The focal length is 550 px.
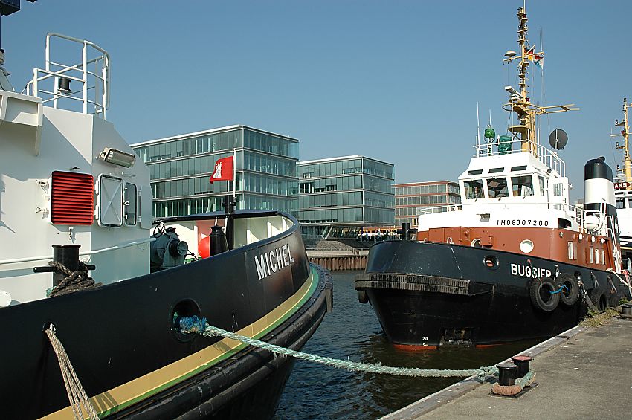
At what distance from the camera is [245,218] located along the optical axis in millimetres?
9492

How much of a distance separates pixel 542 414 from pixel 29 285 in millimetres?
4820

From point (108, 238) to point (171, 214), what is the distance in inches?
1874

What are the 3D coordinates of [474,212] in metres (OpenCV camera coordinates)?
(4.17, 0.06, 14.52)

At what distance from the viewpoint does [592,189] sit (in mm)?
18609

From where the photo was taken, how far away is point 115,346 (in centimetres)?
361

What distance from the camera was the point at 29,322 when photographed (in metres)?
3.12

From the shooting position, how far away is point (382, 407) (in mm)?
8805

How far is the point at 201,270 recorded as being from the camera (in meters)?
4.47

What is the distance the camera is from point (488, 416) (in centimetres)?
515

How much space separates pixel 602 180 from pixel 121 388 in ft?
60.9

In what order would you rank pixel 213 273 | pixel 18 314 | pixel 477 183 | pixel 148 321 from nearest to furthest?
pixel 18 314
pixel 148 321
pixel 213 273
pixel 477 183

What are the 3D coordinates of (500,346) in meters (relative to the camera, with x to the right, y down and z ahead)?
(3.90, 2.89, 11.69)

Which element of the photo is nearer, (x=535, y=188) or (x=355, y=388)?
(x=355, y=388)

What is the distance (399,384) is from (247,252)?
19.2 feet

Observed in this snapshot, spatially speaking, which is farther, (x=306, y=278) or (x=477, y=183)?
(x=477, y=183)

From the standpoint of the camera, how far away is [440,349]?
1152 cm

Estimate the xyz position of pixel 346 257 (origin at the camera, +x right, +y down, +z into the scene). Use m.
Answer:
(3.07, 4.73, 55.03)

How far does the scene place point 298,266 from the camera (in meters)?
7.12

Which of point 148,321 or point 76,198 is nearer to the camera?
point 148,321

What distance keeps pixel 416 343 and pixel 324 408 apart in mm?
3533

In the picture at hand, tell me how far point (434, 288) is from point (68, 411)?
862 cm

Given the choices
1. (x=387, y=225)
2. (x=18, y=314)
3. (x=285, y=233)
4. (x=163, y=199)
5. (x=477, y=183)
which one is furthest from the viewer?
(x=387, y=225)
